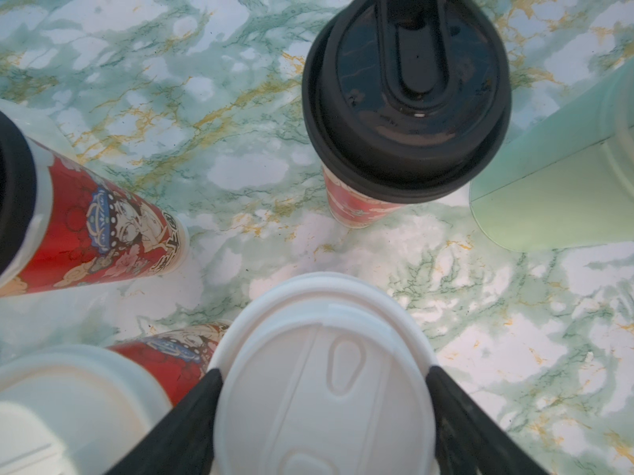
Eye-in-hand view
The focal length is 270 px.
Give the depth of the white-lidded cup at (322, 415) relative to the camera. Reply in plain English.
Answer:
The picture puts the white-lidded cup at (322, 415) at a depth of 82 millimeters.
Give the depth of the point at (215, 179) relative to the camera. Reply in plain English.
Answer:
The picture puts the point at (215, 179) at a depth of 280 millimeters.
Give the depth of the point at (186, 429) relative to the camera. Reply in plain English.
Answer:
The picture puts the point at (186, 429) at a depth of 71 millimeters.
